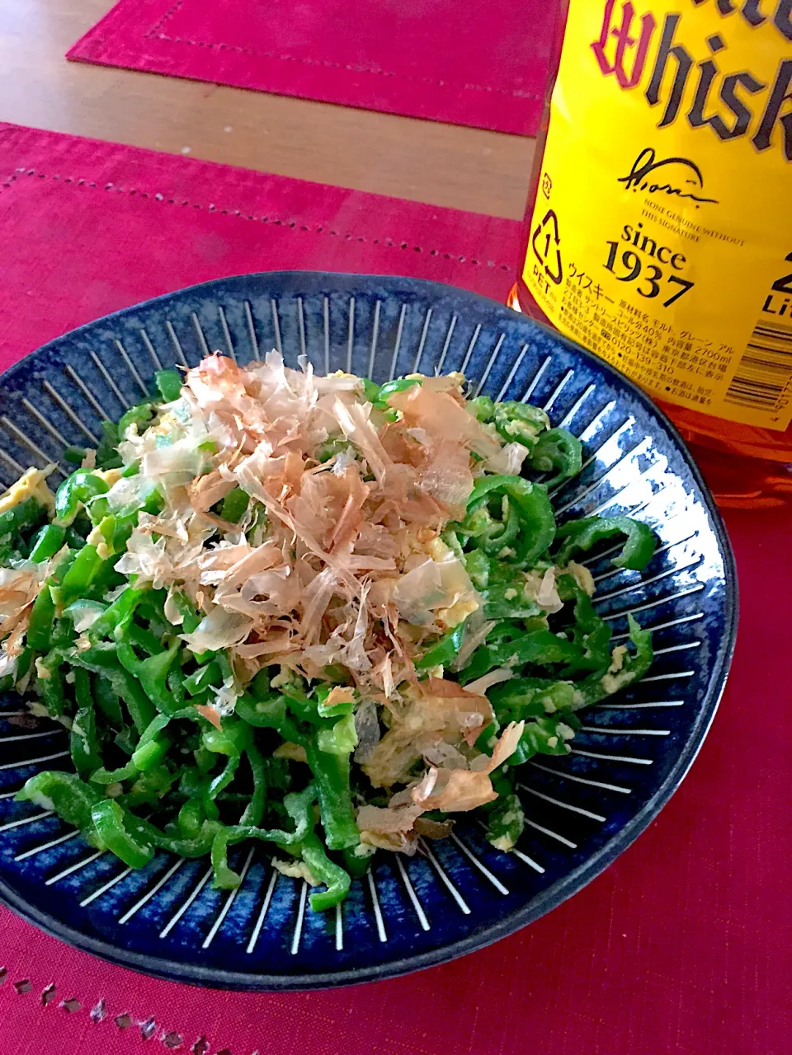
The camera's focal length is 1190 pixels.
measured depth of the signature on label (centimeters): 34.2
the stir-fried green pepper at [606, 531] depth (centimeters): 37.7
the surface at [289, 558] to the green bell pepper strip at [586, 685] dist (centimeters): 9.6
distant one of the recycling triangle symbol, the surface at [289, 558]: recycling triangle symbol
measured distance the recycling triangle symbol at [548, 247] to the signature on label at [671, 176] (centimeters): 6.3
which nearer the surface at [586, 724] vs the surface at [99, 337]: surface at [586, 724]
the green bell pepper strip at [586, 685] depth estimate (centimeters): 35.2
